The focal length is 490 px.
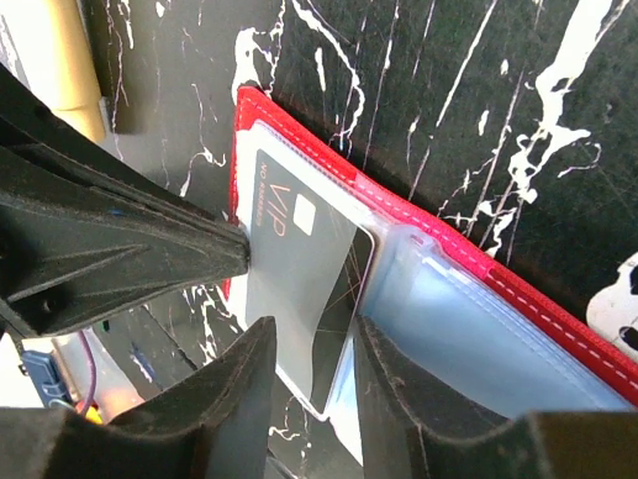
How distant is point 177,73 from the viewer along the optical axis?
7.73 inches

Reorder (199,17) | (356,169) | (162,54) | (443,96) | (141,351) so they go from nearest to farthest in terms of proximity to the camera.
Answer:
(443,96), (356,169), (199,17), (162,54), (141,351)

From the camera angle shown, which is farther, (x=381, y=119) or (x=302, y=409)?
(x=302, y=409)

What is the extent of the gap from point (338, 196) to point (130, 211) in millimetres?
70

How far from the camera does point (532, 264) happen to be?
109 millimetres

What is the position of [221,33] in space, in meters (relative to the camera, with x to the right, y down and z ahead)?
(-0.033, -0.069, 0.167)

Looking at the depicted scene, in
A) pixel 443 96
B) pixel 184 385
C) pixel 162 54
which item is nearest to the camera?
pixel 184 385

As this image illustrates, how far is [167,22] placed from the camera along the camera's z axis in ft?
0.624

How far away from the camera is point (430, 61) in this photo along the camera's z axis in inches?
4.42

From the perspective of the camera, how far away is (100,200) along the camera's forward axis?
0.498ft

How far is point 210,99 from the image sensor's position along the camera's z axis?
7.29 inches

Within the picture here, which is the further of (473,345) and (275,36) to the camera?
(275,36)

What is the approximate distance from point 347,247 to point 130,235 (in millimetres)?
75

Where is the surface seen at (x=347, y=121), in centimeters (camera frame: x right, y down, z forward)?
(0.8, -3.3, 13.7)

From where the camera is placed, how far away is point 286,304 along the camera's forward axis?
17.2 cm

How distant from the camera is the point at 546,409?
11.0 centimetres

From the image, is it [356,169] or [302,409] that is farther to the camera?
[302,409]

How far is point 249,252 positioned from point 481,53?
0.355 feet

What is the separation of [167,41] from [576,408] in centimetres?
18.8

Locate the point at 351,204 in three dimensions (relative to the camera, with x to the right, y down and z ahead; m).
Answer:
(0.009, -0.009, 0.133)

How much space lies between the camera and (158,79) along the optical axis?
21.0 cm

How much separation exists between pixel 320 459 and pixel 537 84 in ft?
0.600

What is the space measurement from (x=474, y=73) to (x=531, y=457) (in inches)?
3.56
